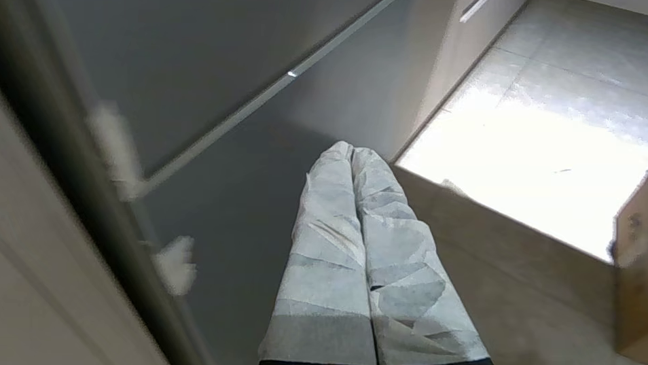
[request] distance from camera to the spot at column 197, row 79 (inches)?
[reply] Approximately 16.8 in
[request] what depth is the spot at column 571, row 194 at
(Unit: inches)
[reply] Approximately 55.8 in
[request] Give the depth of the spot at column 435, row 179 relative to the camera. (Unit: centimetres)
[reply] Approximately 143.8 cm
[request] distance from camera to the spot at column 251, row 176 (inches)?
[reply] Approximately 22.5 in
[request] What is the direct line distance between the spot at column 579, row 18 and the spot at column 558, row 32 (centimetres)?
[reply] Approximately 20.0 cm
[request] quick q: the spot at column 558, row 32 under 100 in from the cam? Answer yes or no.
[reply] Yes
